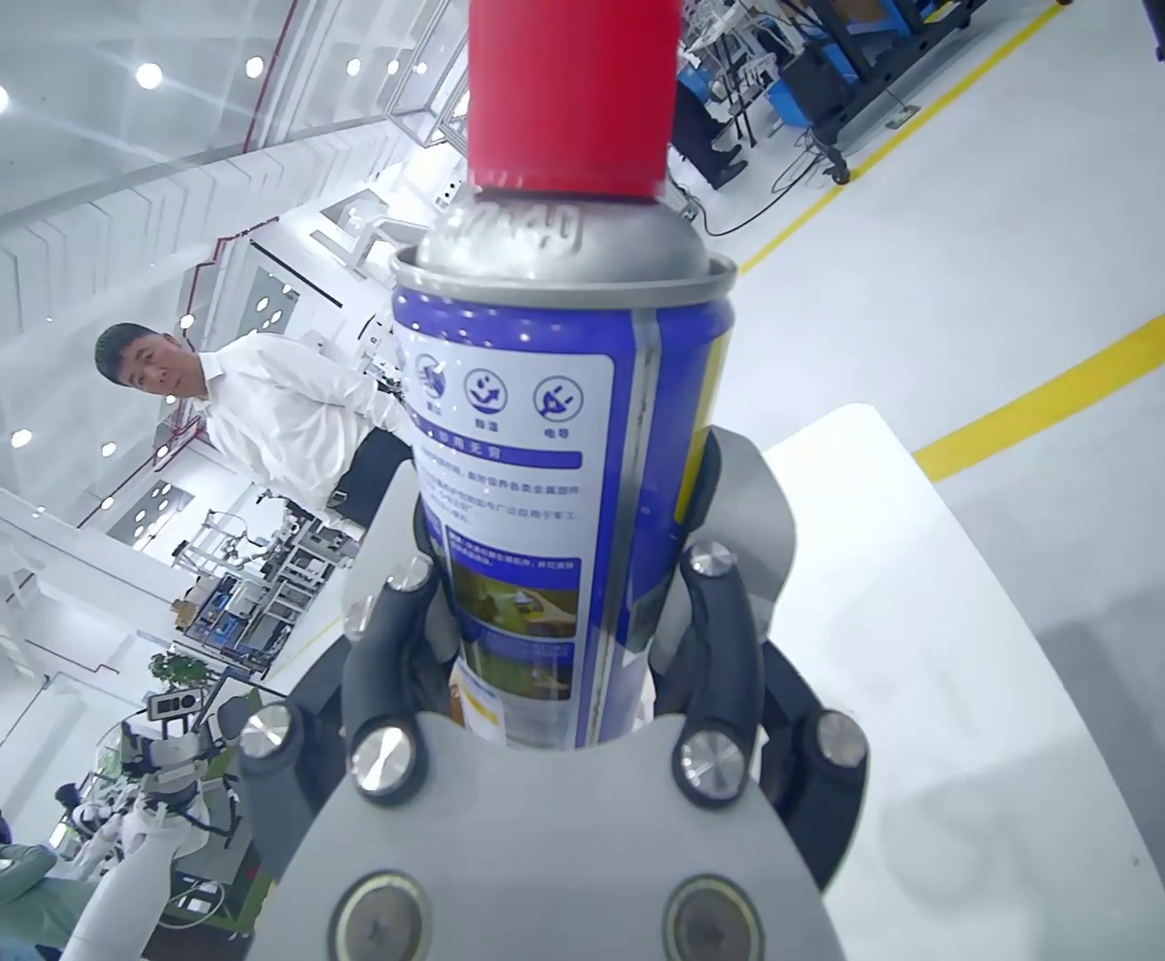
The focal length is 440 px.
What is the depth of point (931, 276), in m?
1.193
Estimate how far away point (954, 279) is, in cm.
112.4
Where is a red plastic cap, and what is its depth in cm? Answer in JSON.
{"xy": [572, 85], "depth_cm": 5.8}
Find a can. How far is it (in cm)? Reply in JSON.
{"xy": [564, 338], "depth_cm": 6.1}
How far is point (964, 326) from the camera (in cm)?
103.2
